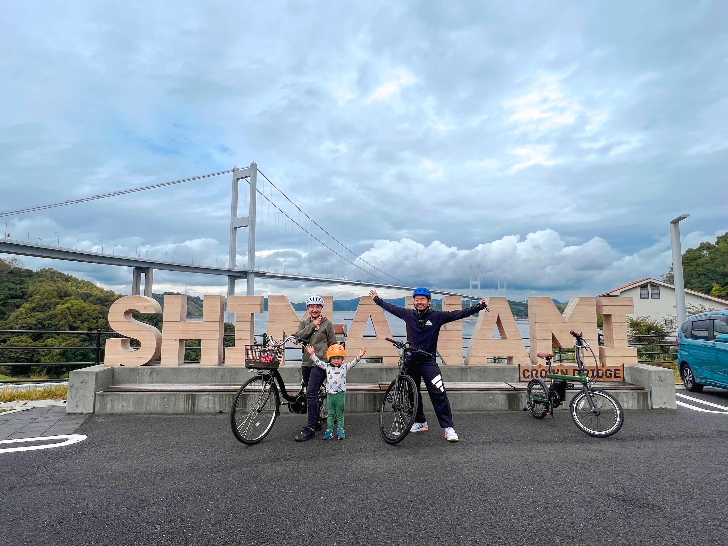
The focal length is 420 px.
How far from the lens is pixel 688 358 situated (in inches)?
317

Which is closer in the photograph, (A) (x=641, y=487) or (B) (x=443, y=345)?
(A) (x=641, y=487)

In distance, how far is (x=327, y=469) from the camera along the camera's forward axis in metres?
3.70

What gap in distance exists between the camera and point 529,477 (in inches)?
137

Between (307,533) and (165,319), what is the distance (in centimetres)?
529

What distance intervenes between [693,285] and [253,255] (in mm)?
43972

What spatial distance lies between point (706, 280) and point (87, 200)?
6441cm

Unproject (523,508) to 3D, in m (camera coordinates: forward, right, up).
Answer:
(2.95, 1.13, -1.67)

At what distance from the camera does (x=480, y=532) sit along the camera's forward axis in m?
2.63

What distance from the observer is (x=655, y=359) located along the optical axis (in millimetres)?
16688

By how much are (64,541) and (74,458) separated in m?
1.74

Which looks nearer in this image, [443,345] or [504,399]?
[504,399]

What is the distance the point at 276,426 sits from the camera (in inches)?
203

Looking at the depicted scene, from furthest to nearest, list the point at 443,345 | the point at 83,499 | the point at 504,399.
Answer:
the point at 443,345 → the point at 504,399 → the point at 83,499

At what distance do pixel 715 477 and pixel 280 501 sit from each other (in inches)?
143

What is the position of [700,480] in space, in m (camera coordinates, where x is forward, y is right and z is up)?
(3.47, 2.81, -1.73)

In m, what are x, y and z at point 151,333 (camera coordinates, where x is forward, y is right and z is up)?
(6.82, -3.48, -0.99)

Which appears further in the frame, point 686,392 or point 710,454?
point 686,392

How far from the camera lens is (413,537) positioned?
257 centimetres

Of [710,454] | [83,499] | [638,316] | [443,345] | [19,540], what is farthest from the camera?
[638,316]

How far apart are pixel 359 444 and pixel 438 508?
1.58m

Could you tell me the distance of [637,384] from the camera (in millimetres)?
6480

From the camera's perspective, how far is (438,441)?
14.9 ft
